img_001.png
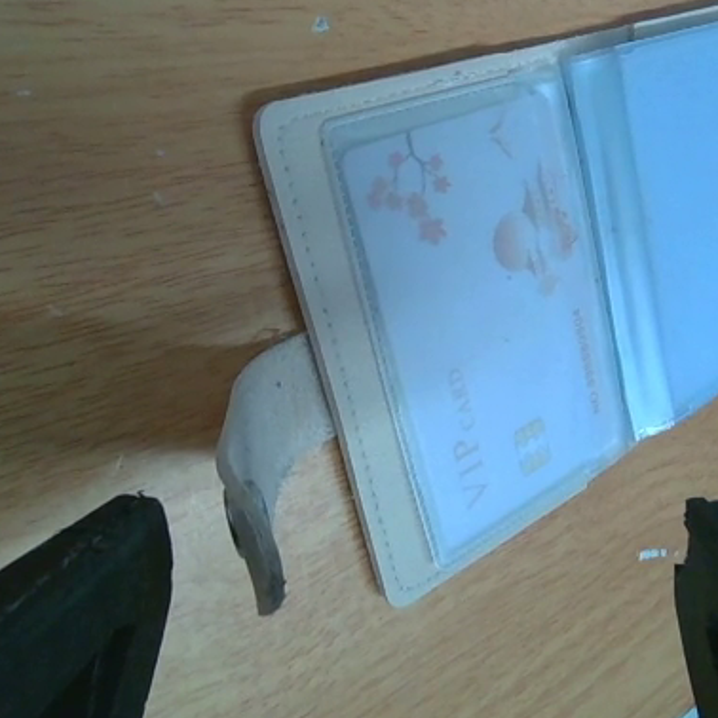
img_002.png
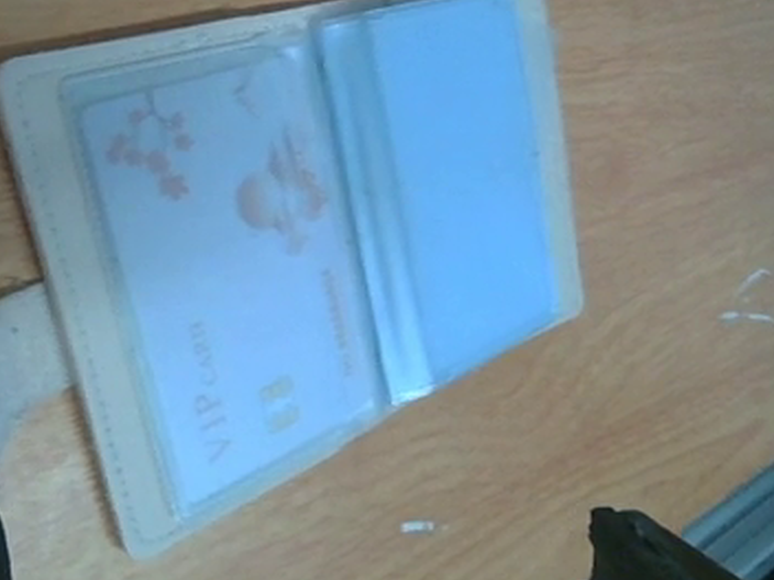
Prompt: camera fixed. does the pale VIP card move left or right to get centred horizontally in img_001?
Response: Left

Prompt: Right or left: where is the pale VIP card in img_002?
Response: Left

